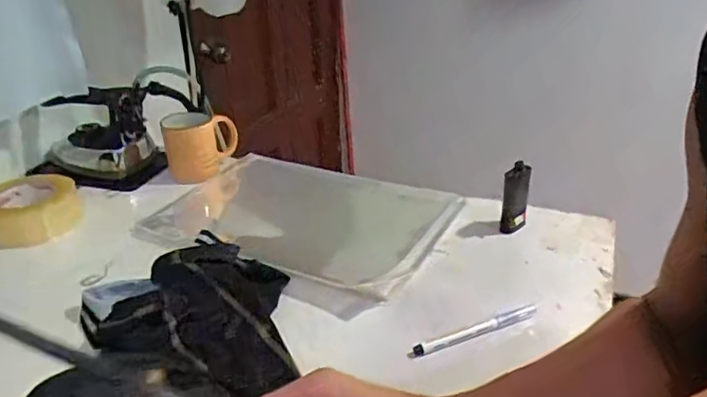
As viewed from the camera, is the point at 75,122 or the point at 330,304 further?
the point at 75,122

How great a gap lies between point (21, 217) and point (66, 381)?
1.282ft

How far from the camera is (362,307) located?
624 millimetres

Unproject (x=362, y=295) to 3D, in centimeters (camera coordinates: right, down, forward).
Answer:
(0.9, 10.8, 63.2)

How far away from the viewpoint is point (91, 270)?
697mm

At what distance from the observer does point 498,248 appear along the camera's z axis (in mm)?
725

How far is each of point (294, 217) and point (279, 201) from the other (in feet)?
0.117

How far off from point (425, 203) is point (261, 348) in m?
0.312

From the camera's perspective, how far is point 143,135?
0.937 meters

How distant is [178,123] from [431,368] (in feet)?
1.780

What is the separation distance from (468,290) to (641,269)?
0.807m

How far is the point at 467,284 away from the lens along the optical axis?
26.41 inches

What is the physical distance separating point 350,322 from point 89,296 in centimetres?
28.7

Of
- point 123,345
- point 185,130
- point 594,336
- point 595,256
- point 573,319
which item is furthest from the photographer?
point 185,130

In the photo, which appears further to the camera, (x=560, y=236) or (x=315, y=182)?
(x=315, y=182)

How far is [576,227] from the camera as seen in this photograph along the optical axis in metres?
0.749

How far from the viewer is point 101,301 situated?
0.622 metres

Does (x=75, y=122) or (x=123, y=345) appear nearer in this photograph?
(x=123, y=345)

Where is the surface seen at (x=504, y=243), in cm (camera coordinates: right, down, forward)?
(19.2, 5.7, 72.8)

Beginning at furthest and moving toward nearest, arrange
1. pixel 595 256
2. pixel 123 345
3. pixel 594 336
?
pixel 595 256 > pixel 123 345 > pixel 594 336

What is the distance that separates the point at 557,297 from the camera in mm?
637

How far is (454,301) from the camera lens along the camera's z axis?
64.6cm

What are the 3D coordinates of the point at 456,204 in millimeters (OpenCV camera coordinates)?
(141, 8, 785)
